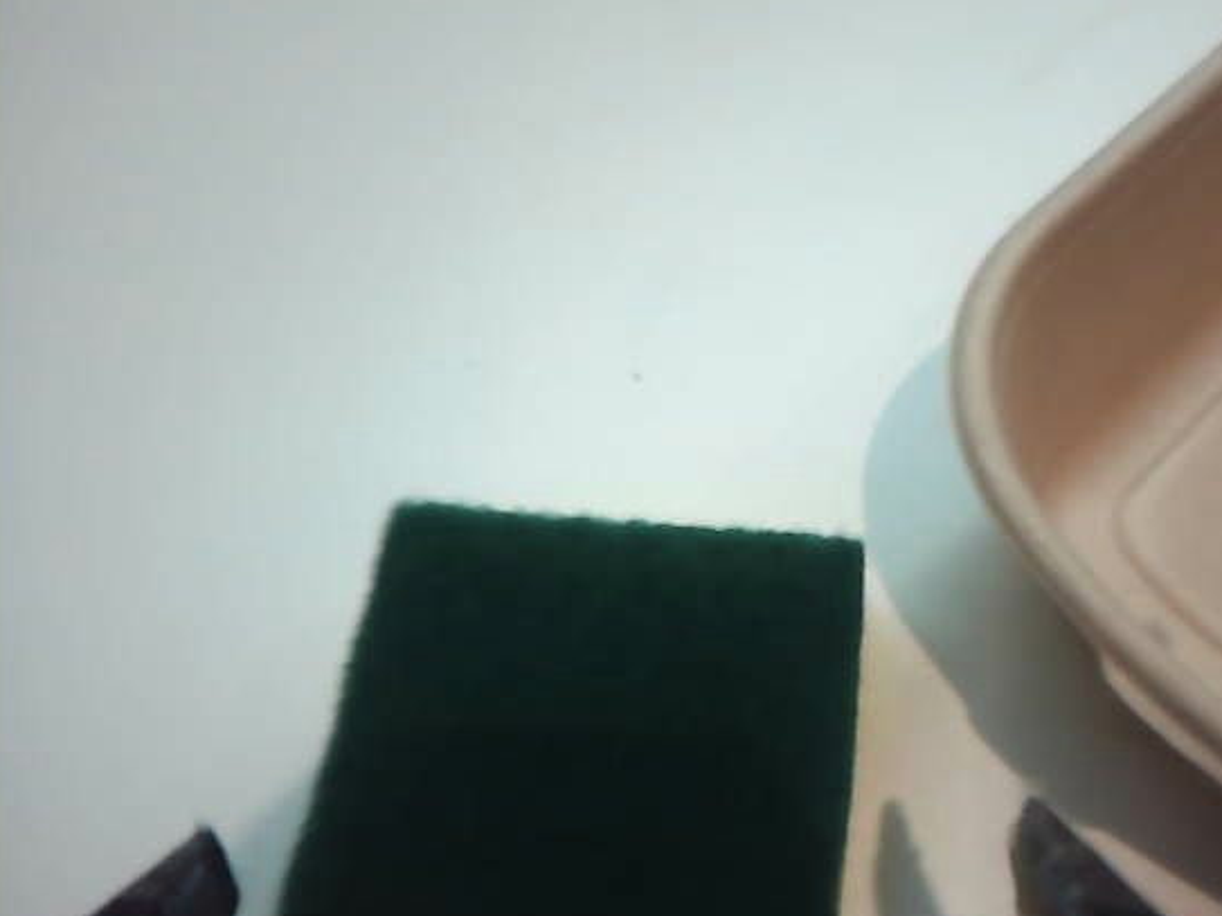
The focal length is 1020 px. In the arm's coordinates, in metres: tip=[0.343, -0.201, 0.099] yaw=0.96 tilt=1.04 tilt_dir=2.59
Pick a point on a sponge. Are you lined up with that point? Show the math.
Sponge: at (586, 782)
Where the gripper would land, going straight down: (665, 904)
Gap right in the image ≈ -0.011 m
Gap up in the image ≈ 0.014 m
Image right, in the arm's axes = (cos(yaw), sin(yaw)) = (cos(0.96), sin(0.96)) = (0.574, 0.819)
Image up, in the arm's axes = (-sin(yaw), cos(yaw)) = (-0.819, 0.574)
Move = gap right * image right + gap up * image up = -0.011 * (0.574, 0.819) + 0.014 * (-0.819, 0.574) = (-0.018, -0.001) m
Target = tip + move = (0.343, -0.201) + (-0.018, -0.001) = (0.325, -0.202) m
Length of the move = sqrt((-0.018)^2 + (-0.001)^2) = 0.018 m
Lined up (within 0.02 m)? 0.018 < 0.02, so yes
